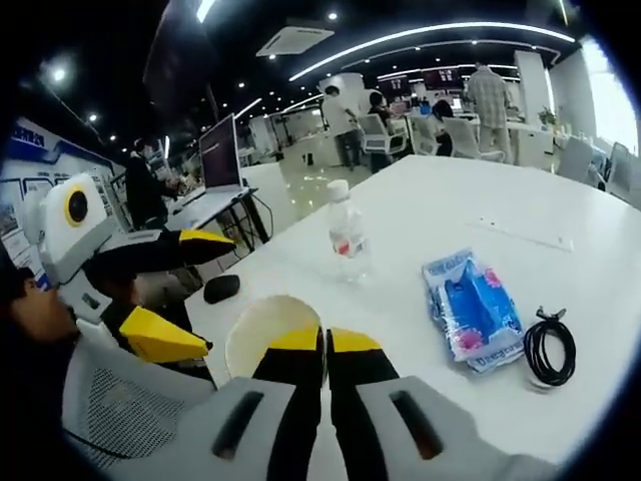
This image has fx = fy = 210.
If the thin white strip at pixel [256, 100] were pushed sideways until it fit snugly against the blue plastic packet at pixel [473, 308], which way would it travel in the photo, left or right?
Right
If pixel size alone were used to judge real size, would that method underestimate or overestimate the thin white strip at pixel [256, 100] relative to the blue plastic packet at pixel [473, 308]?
Underestimate
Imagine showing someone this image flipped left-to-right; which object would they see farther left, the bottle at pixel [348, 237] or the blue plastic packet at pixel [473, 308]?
The blue plastic packet
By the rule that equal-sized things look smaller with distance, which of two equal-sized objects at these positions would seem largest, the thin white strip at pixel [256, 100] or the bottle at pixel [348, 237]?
The bottle
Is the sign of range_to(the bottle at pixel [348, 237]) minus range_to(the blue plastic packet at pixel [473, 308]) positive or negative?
Positive
